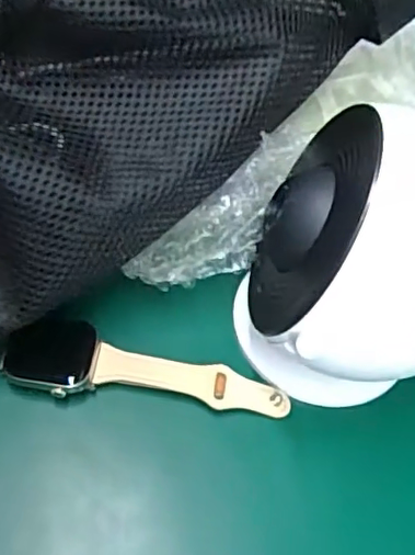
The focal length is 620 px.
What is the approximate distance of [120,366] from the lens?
0.937 feet

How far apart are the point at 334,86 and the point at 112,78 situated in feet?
0.452

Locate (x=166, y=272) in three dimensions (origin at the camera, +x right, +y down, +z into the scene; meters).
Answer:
(-0.019, -0.002, 0.287)

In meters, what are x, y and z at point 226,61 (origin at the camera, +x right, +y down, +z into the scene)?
(0.007, -0.091, 0.261)

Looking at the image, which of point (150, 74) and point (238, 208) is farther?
point (238, 208)

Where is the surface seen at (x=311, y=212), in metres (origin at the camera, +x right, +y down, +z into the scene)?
(0.039, -0.025, 0.239)

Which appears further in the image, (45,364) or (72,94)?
(45,364)

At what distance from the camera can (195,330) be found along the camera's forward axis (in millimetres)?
310

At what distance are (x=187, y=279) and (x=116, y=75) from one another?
96mm

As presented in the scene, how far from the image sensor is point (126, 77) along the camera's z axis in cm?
26.1

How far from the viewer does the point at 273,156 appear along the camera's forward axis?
0.962 ft

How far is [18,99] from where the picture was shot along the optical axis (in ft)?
0.843

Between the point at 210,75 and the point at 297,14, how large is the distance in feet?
0.182

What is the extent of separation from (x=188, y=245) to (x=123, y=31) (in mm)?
99

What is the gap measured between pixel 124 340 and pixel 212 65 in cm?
13.5

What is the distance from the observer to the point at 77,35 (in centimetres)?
24.7

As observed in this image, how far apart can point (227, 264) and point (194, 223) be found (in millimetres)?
29

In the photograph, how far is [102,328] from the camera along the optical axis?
0.300 m

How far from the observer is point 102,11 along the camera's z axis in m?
0.240

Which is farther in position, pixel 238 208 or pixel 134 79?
pixel 238 208

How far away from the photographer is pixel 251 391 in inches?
11.48
